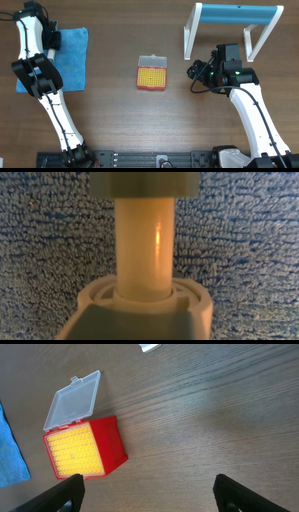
Using depth, how far is pixel 22,192 from pixel 65,203? No need to be exact. Don't use digits.
Fifteen millimetres
Please report the distance between the lens and pixel 44,201. No need to be exact. Don't use digits.
Seventy-five millimetres
Estimate depth: pixel 65,203. No need to be exact. Don't use digits.
Seventy-six millimetres
